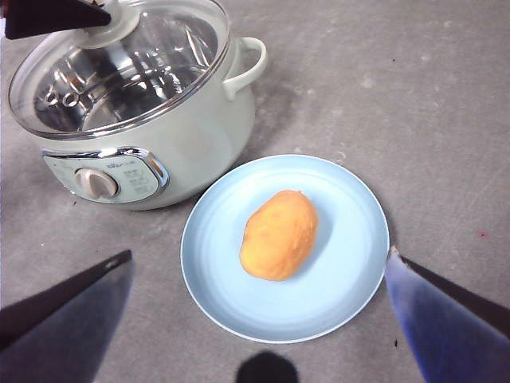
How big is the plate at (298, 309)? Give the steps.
Real size ≈ 19.7 cm
Edges: (181, 248), (388, 248)
Apparent size = 388 − 181 = 207 px
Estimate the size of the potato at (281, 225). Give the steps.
Real size ≈ 8.5 cm
Edges: (271, 279), (288, 190)
Apparent size = √((288 − 271)² + (279 − 190)²) = 91 px
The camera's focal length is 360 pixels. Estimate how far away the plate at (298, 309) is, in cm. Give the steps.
Distance = focal length × real size ÷ apparent size = 360 × 19.7 ÷ 207 = 34.3 cm
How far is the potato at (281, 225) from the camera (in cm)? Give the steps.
Distance = focal length × real size ÷ apparent size = 360 × 8.5 ÷ 91 = 33.6 cm
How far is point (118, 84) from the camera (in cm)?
48.1
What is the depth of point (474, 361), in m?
0.09
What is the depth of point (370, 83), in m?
0.48
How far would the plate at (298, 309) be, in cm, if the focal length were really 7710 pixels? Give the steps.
Distance = focal length × real size ÷ apparent size = 7710 × 19.7 ÷ 207 = 733.8 cm
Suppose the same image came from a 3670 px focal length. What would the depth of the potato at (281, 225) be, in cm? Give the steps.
Distance = focal length × real size ÷ apparent size = 3670 × 8.5 ÷ 91 = 342.8 cm
